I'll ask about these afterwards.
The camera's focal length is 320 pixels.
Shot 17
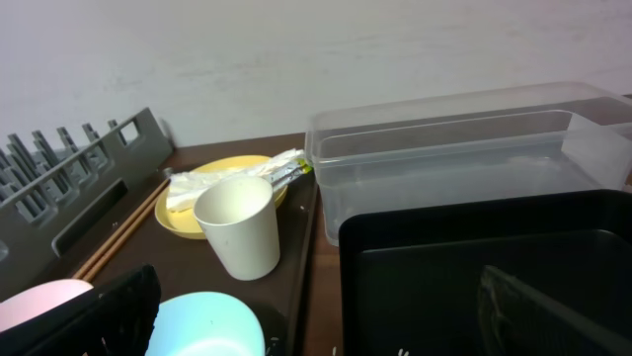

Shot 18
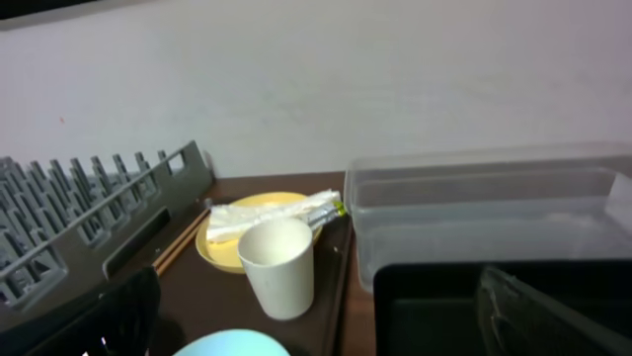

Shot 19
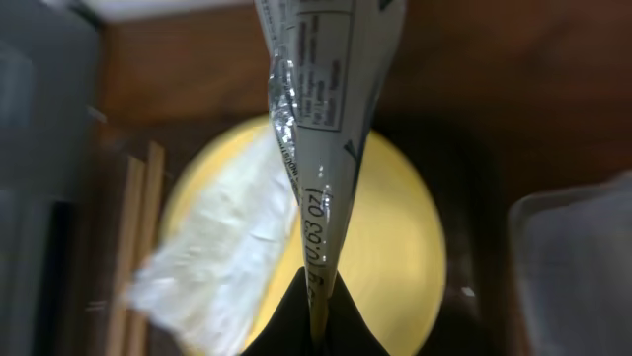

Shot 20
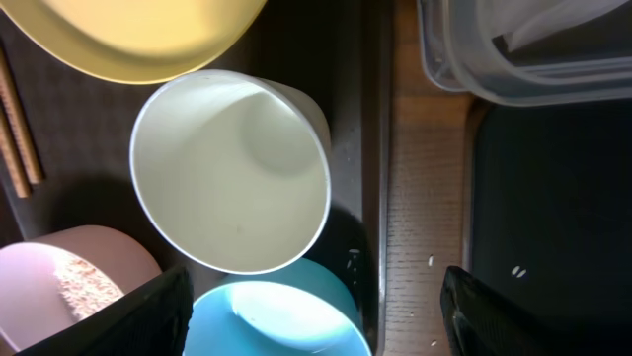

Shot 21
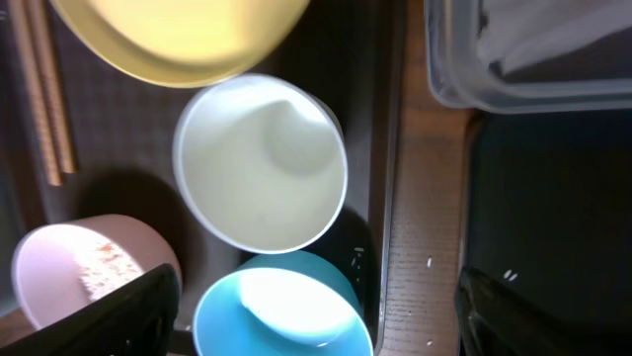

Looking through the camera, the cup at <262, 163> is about 20.9 centimetres away.
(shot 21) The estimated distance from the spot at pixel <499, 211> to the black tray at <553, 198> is 3.1 centimetres.
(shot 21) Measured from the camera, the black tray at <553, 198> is 19.5 centimetres away.
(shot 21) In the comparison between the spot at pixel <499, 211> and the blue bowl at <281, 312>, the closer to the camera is the spot at pixel <499, 211>.
